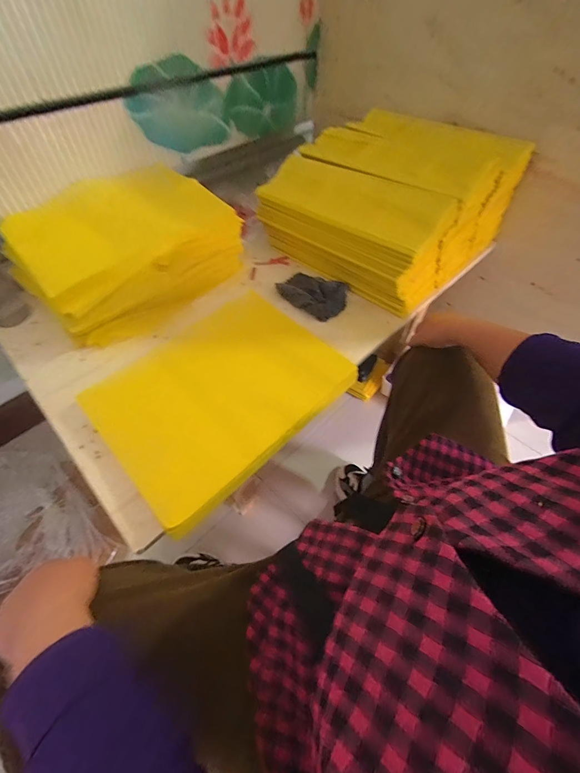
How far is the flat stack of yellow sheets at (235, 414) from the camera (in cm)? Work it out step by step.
Edge pixels: (146, 505), (353, 363)
Actual size ≈ 39.2 cm
Size in pixels = √((353 − 146)² + (505 − 363)²) = 251 px
Focal length ≈ 330 px
Distance = focal length × actual size / size in pixels = 330 × 39.2 / 251 = 51.5 cm
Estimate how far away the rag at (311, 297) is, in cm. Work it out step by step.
Edge pixels: (275, 288), (346, 304)
Actual size ≈ 14.9 cm
Size in pixels = √((346 − 275)² + (304 − 288)²) = 73 px
Distance = focal length × actual size / size in pixels = 330 × 14.9 / 73 = 67.4 cm
